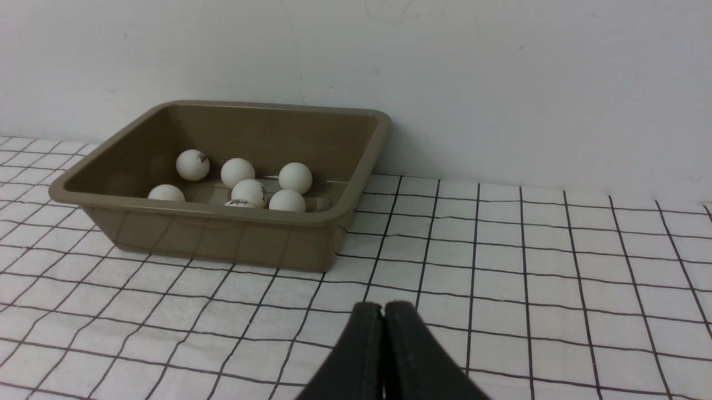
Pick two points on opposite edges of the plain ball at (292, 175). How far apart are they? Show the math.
True size ≈ 3.8 cm
Endpoints: (280, 172), (311, 181)
Apparent size = √((311 - 280)² + (181 - 172)²) = 32 px
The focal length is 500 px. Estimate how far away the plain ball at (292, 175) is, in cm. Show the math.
Distance from the camera = focal length × true size / apparent size = 500 × 3.8 / 32 = 59.4 cm
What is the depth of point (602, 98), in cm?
52.6
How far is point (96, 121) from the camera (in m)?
0.722
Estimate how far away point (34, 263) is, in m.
0.547
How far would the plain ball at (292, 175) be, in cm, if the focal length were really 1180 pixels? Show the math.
Distance from the camera = focal length × true size / apparent size = 1180 × 3.8 / 32 = 140.1 cm
